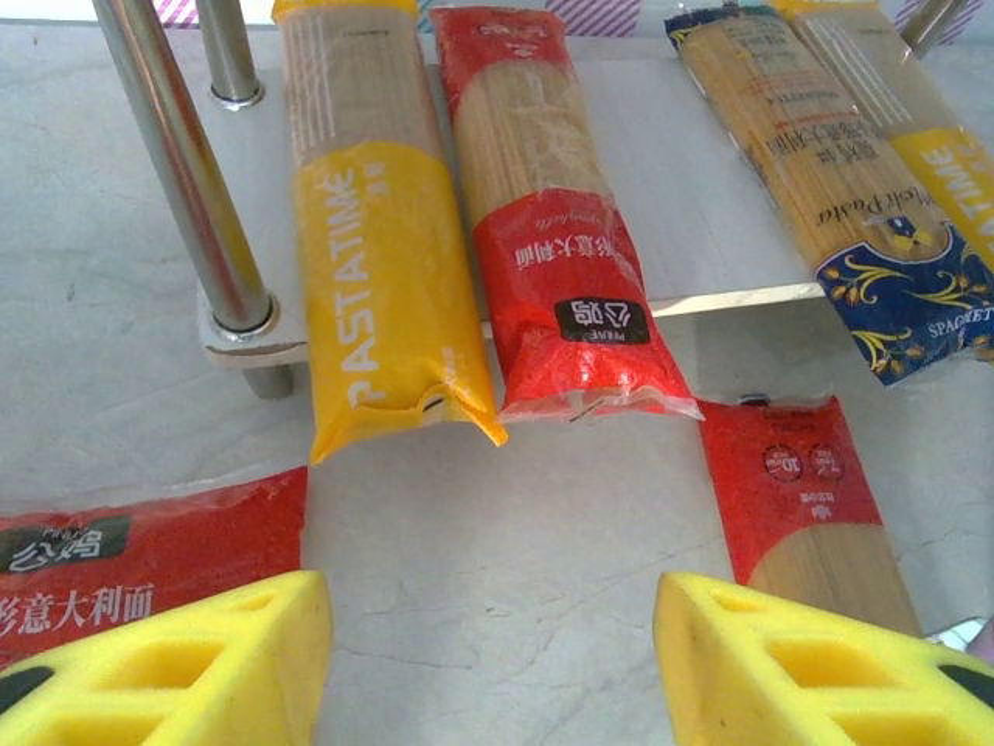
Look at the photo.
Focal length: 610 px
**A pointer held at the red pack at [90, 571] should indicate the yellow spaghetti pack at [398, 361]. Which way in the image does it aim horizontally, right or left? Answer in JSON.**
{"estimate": "right"}

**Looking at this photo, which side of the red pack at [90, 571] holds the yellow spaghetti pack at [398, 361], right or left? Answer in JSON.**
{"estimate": "right"}

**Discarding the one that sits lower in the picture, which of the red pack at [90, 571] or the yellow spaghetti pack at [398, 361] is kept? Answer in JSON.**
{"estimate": "the yellow spaghetti pack"}

